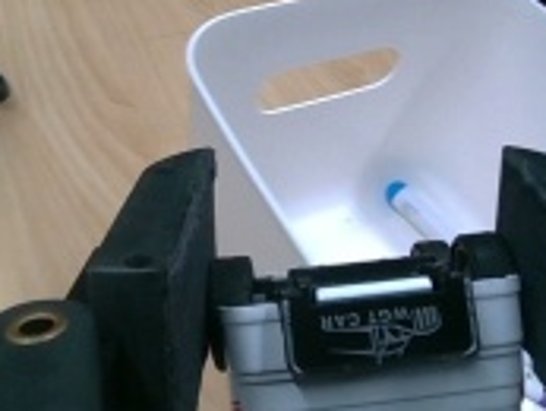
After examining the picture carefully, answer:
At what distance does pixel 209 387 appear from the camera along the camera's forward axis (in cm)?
33.1

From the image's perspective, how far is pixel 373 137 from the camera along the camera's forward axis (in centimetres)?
38.2

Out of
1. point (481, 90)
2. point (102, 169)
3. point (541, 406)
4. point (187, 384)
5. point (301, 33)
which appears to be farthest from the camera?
point (102, 169)

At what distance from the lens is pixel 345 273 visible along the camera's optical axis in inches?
3.60

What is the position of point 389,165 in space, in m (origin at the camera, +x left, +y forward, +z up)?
(-0.069, 0.401, 0.023)

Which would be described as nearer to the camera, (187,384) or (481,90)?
(187,384)

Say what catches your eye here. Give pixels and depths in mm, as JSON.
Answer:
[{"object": "toy car", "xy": [364, 374], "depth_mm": 91}, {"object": "white bin", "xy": [512, 58], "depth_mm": 334}]

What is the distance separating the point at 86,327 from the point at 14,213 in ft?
1.106

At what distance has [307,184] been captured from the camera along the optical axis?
1.251ft

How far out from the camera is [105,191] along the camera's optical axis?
0.399m

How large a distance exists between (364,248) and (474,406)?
29.7 centimetres

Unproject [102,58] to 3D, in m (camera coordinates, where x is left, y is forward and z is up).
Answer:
(0.118, 0.475, 0.102)

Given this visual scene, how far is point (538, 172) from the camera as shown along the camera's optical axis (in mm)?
91

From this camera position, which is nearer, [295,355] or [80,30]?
[295,355]

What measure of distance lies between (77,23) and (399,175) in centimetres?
26.3

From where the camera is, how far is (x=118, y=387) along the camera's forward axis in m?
0.075

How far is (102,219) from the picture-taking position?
1.266 ft

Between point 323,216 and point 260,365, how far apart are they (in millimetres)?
306
